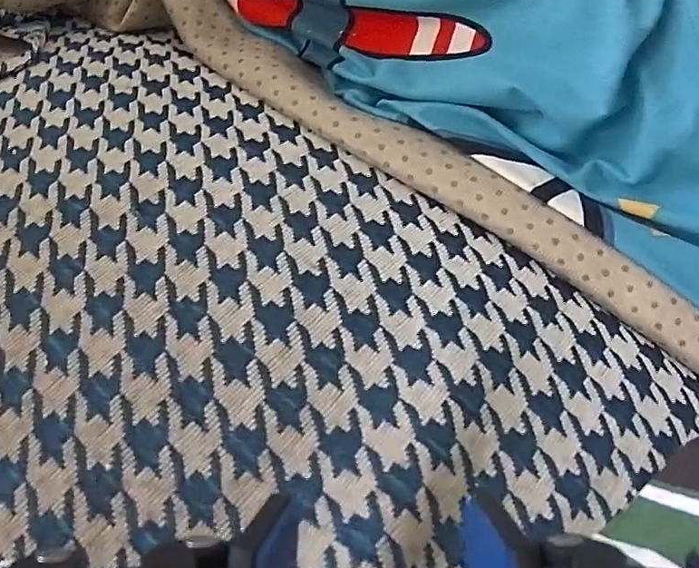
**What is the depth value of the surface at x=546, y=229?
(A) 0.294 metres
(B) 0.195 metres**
(A) 0.294 metres

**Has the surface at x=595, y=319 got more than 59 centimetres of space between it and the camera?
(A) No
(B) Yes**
(A) No

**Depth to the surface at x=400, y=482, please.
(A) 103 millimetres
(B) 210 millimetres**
(B) 210 millimetres

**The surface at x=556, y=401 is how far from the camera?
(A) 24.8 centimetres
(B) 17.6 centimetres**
(A) 24.8 centimetres

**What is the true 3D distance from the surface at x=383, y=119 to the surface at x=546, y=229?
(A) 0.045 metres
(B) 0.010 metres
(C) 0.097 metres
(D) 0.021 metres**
(C) 0.097 metres

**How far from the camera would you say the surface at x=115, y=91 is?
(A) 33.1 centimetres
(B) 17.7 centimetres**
(A) 33.1 centimetres

